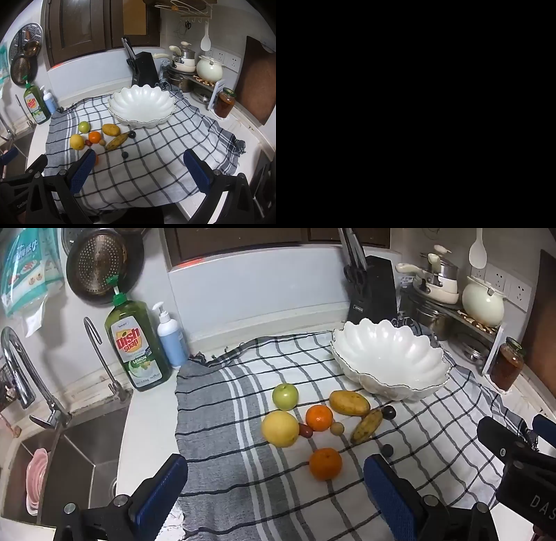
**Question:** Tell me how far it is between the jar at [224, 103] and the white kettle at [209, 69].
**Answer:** 18.9 centimetres

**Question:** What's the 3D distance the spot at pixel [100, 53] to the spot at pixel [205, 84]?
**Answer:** 58.4 centimetres

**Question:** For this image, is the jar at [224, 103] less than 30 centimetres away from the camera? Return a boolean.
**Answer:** false

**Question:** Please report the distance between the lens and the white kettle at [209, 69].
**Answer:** 41.4 centimetres

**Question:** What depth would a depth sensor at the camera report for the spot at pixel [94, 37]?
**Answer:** 42.6 centimetres

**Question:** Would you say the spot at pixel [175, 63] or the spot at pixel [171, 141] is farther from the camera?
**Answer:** the spot at pixel [175, 63]

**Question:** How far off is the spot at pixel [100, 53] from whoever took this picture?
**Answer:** 49.0 centimetres

